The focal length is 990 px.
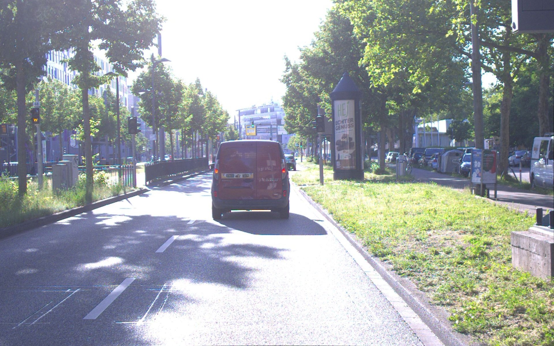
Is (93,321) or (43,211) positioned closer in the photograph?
(93,321)

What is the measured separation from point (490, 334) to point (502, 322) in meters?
0.46

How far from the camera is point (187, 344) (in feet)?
25.5

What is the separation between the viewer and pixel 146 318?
9059 mm

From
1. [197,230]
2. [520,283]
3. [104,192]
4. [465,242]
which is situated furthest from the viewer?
[104,192]

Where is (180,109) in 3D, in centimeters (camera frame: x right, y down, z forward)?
(-524, -329, 5482)

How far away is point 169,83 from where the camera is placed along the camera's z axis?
54.0m

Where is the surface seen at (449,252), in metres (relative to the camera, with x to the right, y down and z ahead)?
(2.30, 1.09, 13.09)

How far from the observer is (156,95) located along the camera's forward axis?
5392 centimetres

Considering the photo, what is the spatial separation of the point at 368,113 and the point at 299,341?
41.0 meters

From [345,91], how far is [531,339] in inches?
1641

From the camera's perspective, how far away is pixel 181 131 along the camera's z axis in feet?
211

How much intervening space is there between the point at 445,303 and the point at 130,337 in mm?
2931

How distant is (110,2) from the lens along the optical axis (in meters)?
34.9

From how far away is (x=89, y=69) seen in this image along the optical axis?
33.6 m

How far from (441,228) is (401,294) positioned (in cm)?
602

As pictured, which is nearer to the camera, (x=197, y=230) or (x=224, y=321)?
(x=224, y=321)

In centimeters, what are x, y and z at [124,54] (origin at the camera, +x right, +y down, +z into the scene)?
(-514, -391, 3366)

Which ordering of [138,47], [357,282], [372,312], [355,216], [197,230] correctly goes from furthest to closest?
[138,47]
[355,216]
[197,230]
[357,282]
[372,312]

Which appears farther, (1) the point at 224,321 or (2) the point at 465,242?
(2) the point at 465,242

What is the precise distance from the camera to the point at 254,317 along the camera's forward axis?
906 cm

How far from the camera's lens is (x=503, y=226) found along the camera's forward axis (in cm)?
1595

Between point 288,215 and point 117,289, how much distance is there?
1281 centimetres
